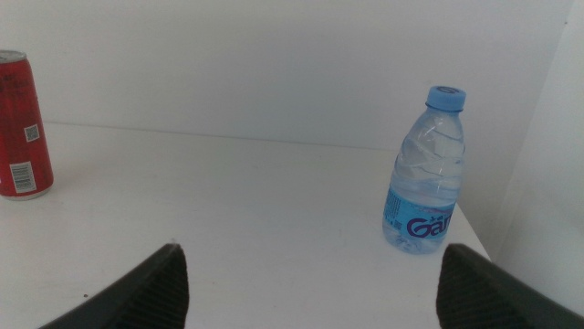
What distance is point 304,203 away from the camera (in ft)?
1.608

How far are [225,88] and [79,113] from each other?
0.233 metres

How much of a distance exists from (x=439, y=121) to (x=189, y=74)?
37.3 centimetres

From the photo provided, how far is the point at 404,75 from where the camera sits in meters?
0.584

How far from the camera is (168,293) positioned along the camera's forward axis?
10.2 cm

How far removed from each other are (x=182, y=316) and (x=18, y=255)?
0.335m

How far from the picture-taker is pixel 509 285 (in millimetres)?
90

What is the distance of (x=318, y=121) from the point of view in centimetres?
62.2

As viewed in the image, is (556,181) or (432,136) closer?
(432,136)

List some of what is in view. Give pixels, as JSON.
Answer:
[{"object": "whole water bottle", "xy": [426, 171]}]

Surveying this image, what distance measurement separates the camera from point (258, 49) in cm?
57.4

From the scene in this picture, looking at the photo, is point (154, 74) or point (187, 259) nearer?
point (187, 259)

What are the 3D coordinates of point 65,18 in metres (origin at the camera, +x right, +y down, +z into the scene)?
(-0.301, -0.201, 0.564)

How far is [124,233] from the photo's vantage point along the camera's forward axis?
0.411 m

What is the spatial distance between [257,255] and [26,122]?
273 millimetres

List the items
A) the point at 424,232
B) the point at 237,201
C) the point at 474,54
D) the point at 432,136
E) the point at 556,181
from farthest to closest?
1. the point at 474,54
2. the point at 556,181
3. the point at 237,201
4. the point at 424,232
5. the point at 432,136

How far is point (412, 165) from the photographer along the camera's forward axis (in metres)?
0.375

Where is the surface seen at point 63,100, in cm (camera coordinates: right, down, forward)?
(-33.6, -9.9, 62.6)
